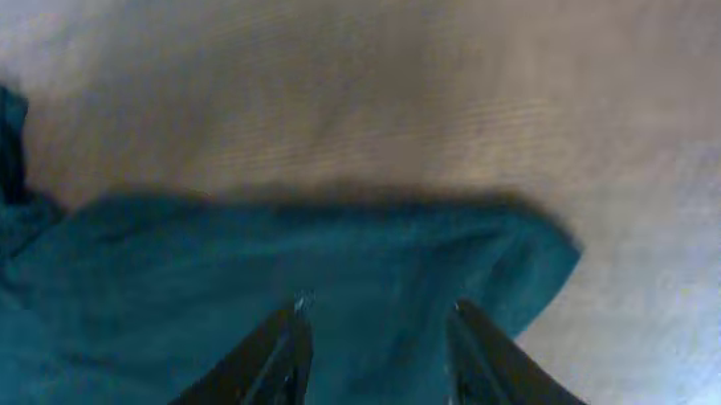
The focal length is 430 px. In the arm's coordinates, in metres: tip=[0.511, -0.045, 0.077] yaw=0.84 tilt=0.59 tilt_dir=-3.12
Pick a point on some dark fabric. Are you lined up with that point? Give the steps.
Dark fabric: at (123, 287)
Spot straight below the gripper: (461, 253)
Error right in the image ≈ -0.206 m
Error up in the image ≈ -0.041 m
Image right, in the arm's axes = (cos(yaw), sin(yaw)) = (cos(0.84), sin(0.84)) = (0.667, 0.745)
Image up, in the arm's axes = (-sin(yaw), cos(yaw)) = (-0.745, 0.667)
Move = error right × image right + error up × image up = -0.206 × (0.667, 0.745) + (-0.041) × (-0.745, 0.667) = (-0.107, -0.181) m
New position = tip + move = (0.511, -0.045) + (-0.107, -0.181) = (0.404, -0.226) m
Distance to move = √((-0.107)² + (-0.181)²) = 0.210 m
Lined up (within 0.02 m)? 0.210 ≥ 0.02, so no
